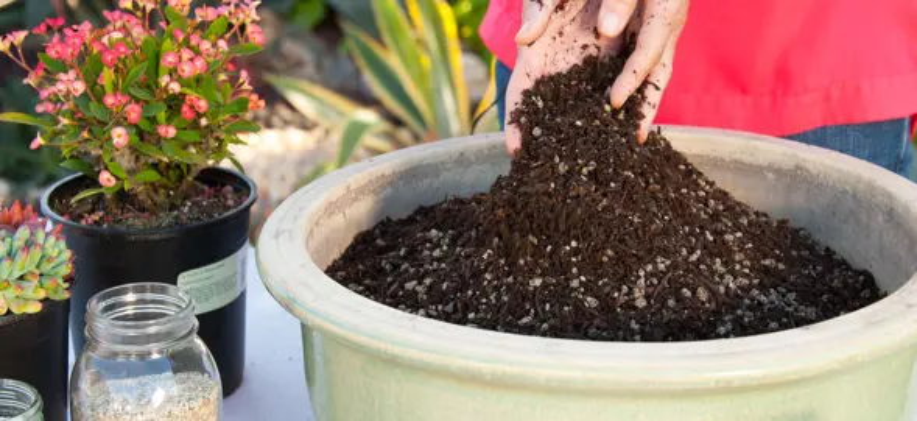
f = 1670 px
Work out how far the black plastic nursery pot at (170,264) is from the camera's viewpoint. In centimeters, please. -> The black plastic nursery pot at (170,264) appears at a camera distance of 120.0 cm.
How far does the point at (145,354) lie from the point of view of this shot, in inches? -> In this image, the depth of the point at (145,354) is roughly 41.5 in.
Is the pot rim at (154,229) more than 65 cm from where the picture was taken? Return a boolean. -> true
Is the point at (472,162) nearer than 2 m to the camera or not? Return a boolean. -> true
